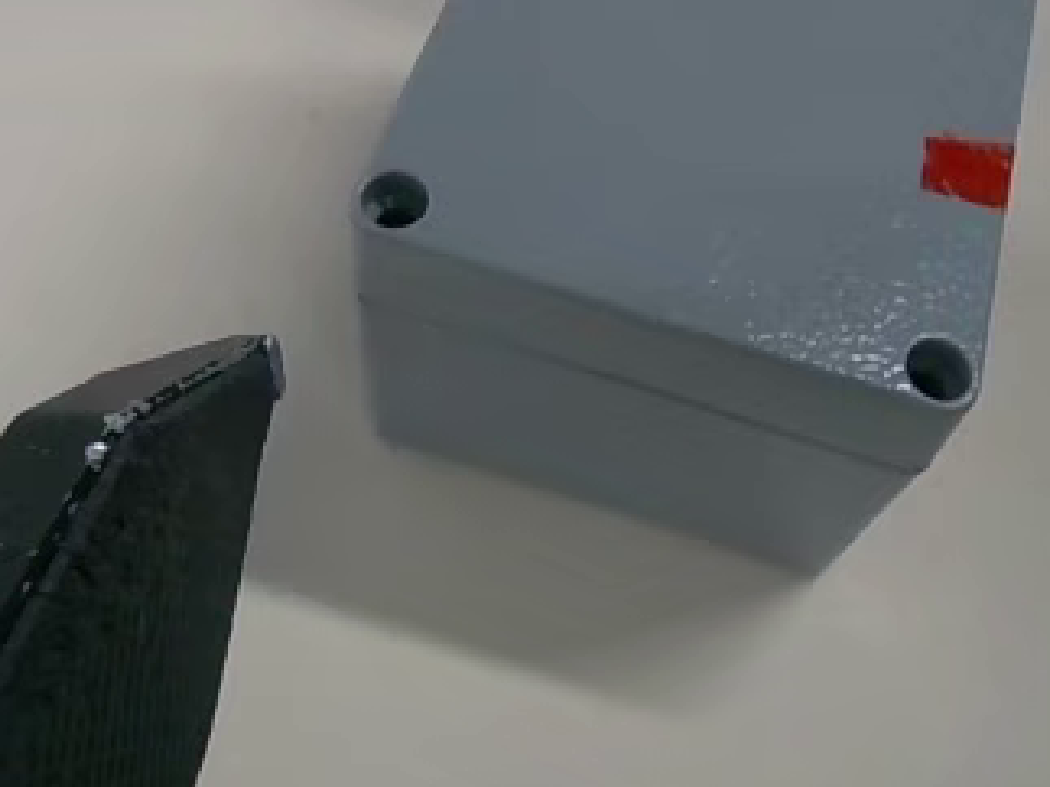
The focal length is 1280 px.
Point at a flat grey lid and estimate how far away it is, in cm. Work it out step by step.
Pixel: (684, 86)
Opposite edges: (434, 34), (1001, 213)
Size in the image = sqrt((1001 - 434)^2 + (213 - 34)^2) = 595 px
True size: about 7.1 cm
Distance from the camera = focal length * true size / size in the image = 1280 * 7.1 / 595 = 15.3 cm
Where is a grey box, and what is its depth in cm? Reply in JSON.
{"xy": [596, 440], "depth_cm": 16.7}
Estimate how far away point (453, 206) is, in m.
0.14
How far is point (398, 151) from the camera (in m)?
0.14
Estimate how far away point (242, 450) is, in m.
0.09
